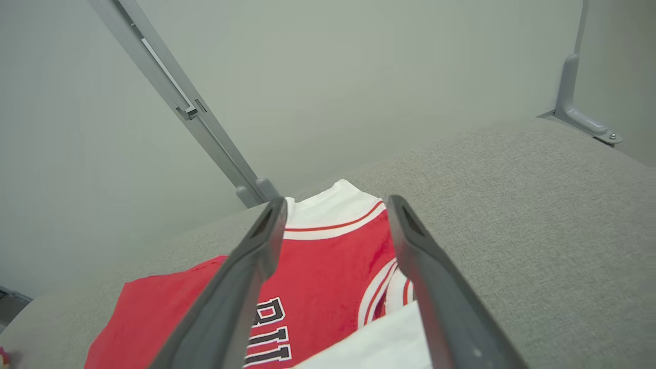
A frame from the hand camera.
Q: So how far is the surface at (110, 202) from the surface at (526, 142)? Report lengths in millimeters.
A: 977mm
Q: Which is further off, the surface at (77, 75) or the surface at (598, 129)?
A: the surface at (598, 129)
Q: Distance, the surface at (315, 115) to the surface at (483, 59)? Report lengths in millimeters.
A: 454mm
